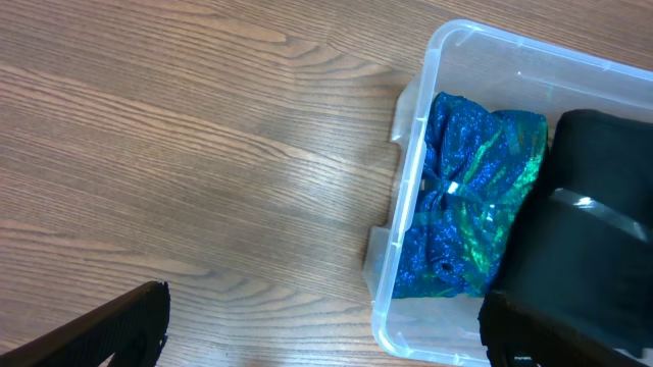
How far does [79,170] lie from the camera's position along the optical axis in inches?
14.25

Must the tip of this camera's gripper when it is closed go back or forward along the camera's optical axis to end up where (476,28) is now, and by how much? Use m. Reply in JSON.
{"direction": "forward", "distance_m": 0.170}

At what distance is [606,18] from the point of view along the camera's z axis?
1.404 feet

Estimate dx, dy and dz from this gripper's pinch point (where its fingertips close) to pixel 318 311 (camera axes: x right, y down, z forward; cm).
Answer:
(-1.0, 11.6, 29.5)

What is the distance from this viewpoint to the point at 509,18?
414mm

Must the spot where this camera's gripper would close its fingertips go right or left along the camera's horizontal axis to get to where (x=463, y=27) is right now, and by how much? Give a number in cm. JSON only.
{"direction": "right", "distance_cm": 11.0}

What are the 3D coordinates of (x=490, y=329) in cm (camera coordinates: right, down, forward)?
(4.5, 4.0, 9.1)

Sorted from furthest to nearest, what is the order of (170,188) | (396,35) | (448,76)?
(396,35), (170,188), (448,76)

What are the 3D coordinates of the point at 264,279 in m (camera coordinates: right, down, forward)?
(-0.073, 0.111, 0.383)

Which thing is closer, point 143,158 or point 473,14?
point 143,158

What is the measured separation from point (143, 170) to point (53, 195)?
0.099 m

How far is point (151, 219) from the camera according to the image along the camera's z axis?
0.370 metres

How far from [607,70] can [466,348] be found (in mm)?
265

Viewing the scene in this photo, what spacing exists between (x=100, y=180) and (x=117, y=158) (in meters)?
0.031

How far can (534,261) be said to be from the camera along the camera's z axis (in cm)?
34.4

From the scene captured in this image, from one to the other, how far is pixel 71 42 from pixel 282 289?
1.186ft

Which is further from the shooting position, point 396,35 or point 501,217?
point 396,35

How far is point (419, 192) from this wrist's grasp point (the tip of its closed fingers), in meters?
0.256

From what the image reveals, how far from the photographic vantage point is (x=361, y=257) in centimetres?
39.5

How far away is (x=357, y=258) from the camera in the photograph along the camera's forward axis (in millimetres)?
395

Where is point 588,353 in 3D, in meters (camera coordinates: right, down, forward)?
(0.048, 0.031, 0.060)

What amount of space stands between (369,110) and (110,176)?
304 mm

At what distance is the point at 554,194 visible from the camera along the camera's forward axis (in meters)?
0.333

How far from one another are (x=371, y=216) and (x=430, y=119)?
0.129m

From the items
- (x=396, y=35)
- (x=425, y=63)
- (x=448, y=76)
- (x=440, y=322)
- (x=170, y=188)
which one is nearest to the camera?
(x=425, y=63)

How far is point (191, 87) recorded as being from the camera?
1.227 ft
